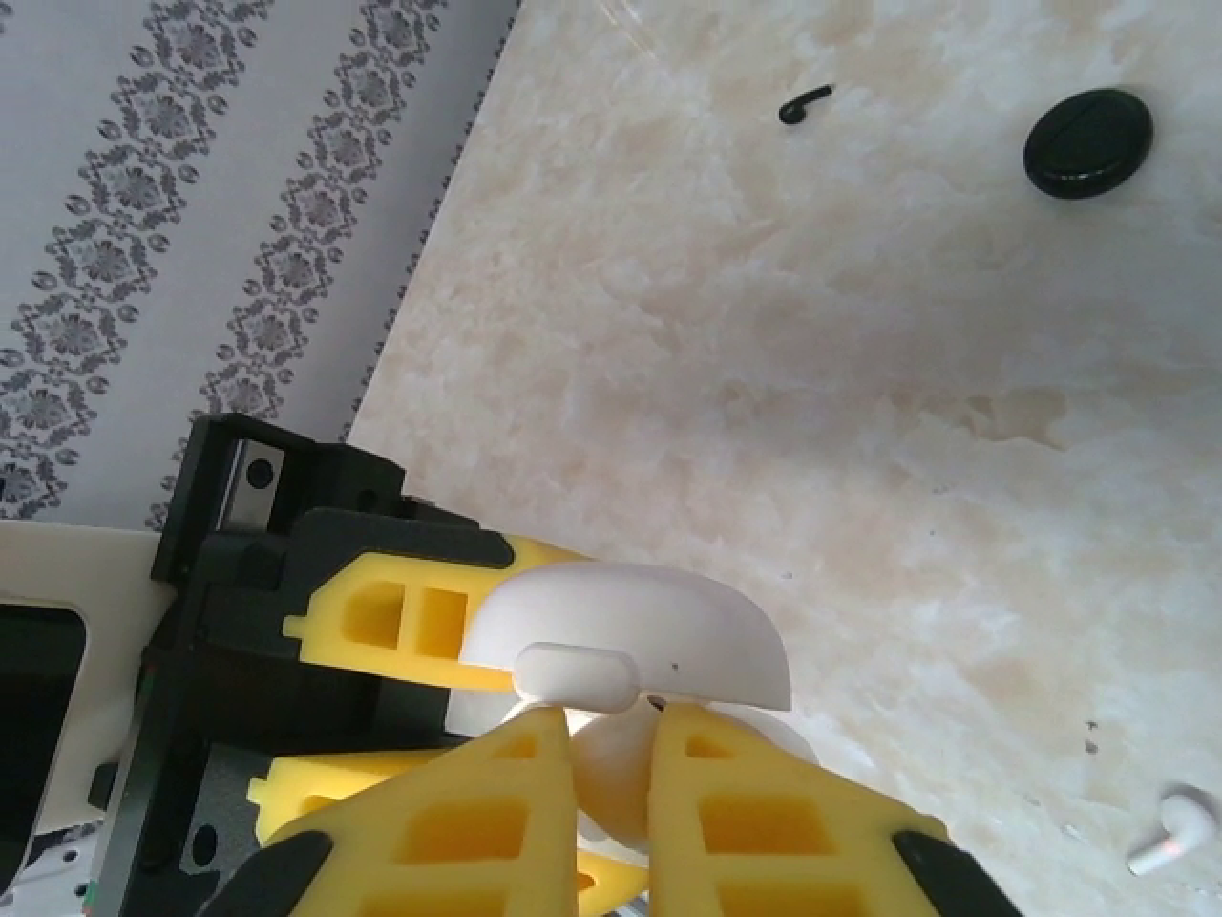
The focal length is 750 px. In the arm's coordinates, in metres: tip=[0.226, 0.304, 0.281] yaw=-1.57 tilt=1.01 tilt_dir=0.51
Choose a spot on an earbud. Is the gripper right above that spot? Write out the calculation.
Earbud: at (1190, 812)
Spot straight below the gripper: (1035, 755)
Offset right in the image ≈ 0.045 m
Offset up in the image ≈ -0.019 m
Image right, in the arm's axes = (cos(yaw), sin(yaw)) = (cos(-1.57), sin(-1.57)) = (0.001, -1.000)
Image up, in the arm's axes = (-sin(yaw), cos(yaw)) = (1.000, 0.001)
Move = offset right × image right + offset up × image up = 0.045 × (0.001, -1.000) + (-0.019) × (1.000, 0.001) = (-0.019, -0.045) m
New position = tip + move = (0.226, 0.304) + (-0.019, -0.045) = (0.207, 0.259) m
Distance to move = √((-0.019)² + (-0.045)²) = 0.049 m
Lined up (within 0.02 m)? 0.049 ≥ 0.02, so no
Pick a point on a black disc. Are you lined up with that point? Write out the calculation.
Black disc: at (1093, 142)
Spot straight below the gripper: (1035, 755)
Offset right in the image ≈ 0.075 m
Offset up in the image ≈ 0.251 m
Image right, in the arm's axes = (cos(yaw), sin(yaw)) = (cos(-1.57), sin(-1.57)) = (0.001, -1.000)
Image up, in the arm's axes = (-sin(yaw), cos(yaw)) = (1.000, 0.001)
Move = offset right × image right + offset up × image up = 0.075 × (0.001, -1.000) + 0.251 × (1.000, 0.001) = (0.251, -0.075) m
New position = tip + move = (0.226, 0.304) + (0.251, -0.075) = (0.477, 0.229) m
Distance to move = √(0.251² + (-0.075)²) = 0.262 m
Lined up (within 0.02 m)? 0.262 ≥ 0.02, so no
